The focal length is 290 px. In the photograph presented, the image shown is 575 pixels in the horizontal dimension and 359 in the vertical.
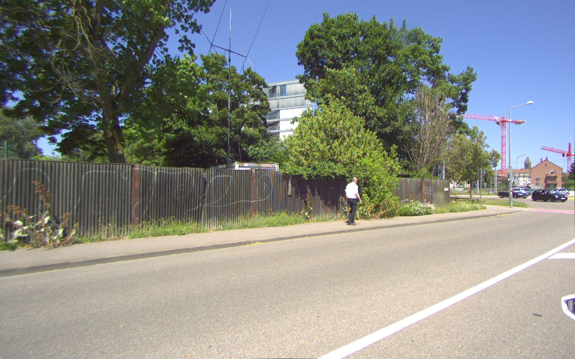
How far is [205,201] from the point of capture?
9935mm

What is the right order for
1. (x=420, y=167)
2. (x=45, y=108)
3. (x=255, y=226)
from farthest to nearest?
(x=420, y=167) > (x=45, y=108) > (x=255, y=226)

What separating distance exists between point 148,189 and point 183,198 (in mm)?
1032

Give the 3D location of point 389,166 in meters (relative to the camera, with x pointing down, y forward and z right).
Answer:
(-0.88, 17.85, 6.05)

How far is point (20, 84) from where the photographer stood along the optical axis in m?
12.6

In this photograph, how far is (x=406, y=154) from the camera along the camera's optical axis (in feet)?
72.3

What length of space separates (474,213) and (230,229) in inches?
566

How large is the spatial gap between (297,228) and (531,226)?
920 centimetres

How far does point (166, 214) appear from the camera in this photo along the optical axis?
9225mm

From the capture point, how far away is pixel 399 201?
16.0 m

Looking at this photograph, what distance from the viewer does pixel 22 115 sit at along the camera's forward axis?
14.0m

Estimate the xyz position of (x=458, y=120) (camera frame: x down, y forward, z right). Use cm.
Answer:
(-501, 2495, 1426)

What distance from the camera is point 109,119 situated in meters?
14.9

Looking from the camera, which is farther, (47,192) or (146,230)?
(146,230)

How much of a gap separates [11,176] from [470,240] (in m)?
12.1

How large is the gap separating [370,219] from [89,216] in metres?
10.2

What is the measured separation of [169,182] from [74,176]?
94.2 inches

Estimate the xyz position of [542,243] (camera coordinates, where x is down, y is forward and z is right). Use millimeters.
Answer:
(1608, 7928, 6805)

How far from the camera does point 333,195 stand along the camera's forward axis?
45.0ft

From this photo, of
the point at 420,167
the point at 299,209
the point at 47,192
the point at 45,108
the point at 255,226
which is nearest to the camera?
the point at 47,192

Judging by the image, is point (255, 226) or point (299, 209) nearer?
point (255, 226)

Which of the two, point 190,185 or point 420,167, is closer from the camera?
point 190,185

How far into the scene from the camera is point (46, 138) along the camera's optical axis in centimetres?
1633
